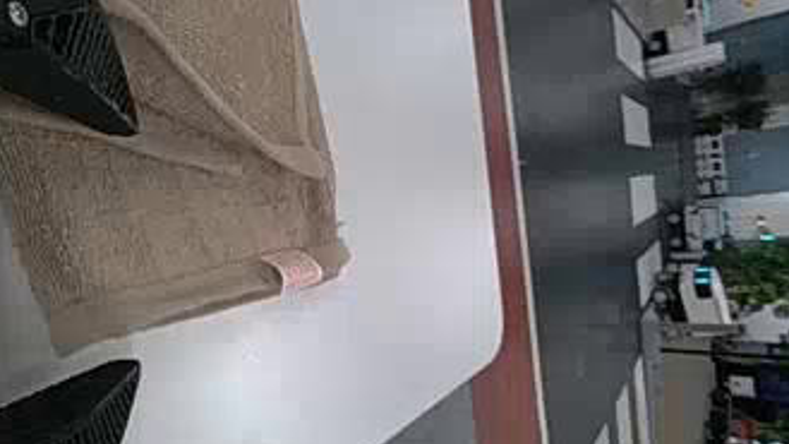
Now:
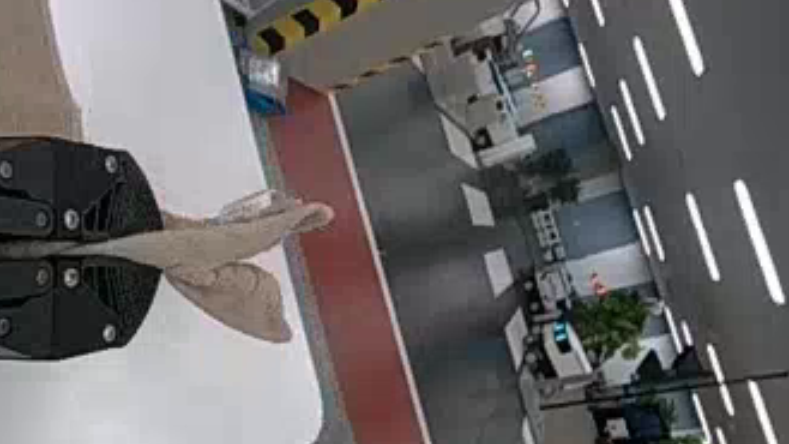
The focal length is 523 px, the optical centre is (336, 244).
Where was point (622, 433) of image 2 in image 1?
[746, 392]
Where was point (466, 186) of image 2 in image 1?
[626, 98]
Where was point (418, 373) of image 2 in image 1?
[538, 293]
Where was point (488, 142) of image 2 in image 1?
[663, 48]
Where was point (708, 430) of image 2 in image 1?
out of view
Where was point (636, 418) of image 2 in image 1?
[770, 381]
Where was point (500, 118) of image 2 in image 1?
[686, 19]
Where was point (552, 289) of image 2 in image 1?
[702, 226]
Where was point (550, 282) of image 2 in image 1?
[702, 218]
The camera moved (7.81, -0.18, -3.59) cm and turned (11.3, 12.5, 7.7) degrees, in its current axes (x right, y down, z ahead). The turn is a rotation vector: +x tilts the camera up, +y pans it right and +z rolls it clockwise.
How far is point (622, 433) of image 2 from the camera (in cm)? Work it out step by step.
In image 1: (746, 392)
Lens distortion: small
Without the rotation = (746, 392) rotated by (-11.3, -12.5, -7.7) degrees = (626, 435)
Disparity in x = 626 - 622 = 4 px, too small to triangulate
Depth by eye ≈ 1213.9 cm
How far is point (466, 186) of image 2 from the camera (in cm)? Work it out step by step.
In image 1: (626, 98)
Lens distortion: small
Without the rotation = (626, 98) rotated by (-11.3, -12.5, -7.7) degrees = (471, 187)
Disparity in x = 471 - 466 = 5 px, too small to triangulate
Depth by eye ≈ 700.9 cm
